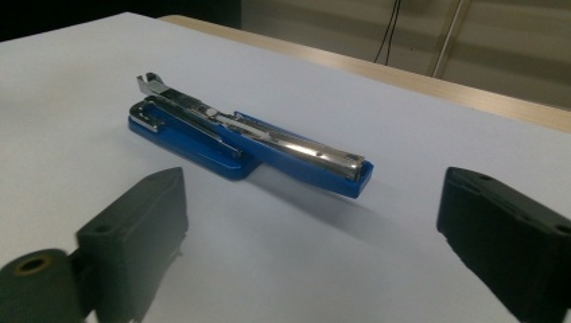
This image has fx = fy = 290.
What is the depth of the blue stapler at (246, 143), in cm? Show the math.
Actual size ≈ 4.6 cm
Opposite edges: (233, 179), (256, 120)
Apparent size = sqrt((256 - 233)^2 + (179 - 120)^2) = 63 px
Distance = focal length * actual size / apparent size = 290 * 4.6 / 63 = 21.2 cm
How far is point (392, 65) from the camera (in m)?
1.367
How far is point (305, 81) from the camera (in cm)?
33.7
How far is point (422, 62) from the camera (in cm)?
130.2
